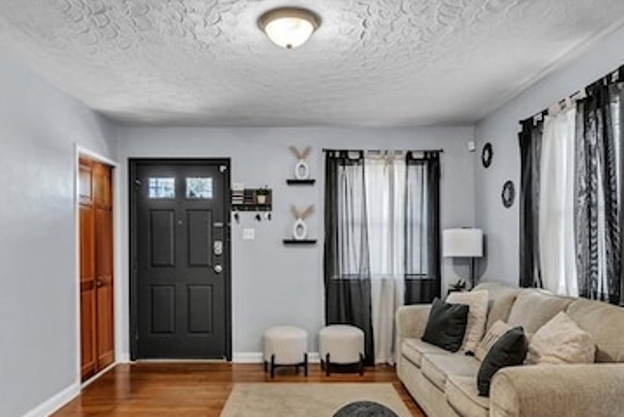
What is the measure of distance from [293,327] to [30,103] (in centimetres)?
312

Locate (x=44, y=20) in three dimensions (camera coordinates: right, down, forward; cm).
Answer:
(-147, -103, 269)

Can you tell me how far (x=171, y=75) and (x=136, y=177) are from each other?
1.96 metres

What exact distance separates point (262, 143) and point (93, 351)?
8.92 ft

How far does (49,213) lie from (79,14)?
5.52 ft

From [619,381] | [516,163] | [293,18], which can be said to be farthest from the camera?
[516,163]

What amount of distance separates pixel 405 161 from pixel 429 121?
474 mm

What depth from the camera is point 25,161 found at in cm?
337

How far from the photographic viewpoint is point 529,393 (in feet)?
7.18

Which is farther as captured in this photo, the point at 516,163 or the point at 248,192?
the point at 248,192

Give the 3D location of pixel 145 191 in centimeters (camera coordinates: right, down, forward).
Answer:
(-182, -18, 527)

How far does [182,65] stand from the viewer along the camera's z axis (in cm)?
341

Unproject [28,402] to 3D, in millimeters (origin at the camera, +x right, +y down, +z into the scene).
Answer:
(-2013, 1373, 3294)

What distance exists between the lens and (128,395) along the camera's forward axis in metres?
4.02

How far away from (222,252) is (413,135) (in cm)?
243

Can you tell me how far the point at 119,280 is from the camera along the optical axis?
16.8ft

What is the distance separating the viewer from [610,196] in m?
3.07

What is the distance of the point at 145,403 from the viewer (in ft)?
12.4

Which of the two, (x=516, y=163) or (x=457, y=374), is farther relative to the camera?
(x=516, y=163)

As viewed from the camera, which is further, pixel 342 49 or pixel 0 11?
pixel 342 49

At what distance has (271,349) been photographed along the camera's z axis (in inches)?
185

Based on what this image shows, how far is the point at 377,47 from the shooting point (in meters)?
3.20

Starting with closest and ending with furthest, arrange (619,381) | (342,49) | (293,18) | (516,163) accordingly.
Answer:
1. (619,381)
2. (293,18)
3. (342,49)
4. (516,163)
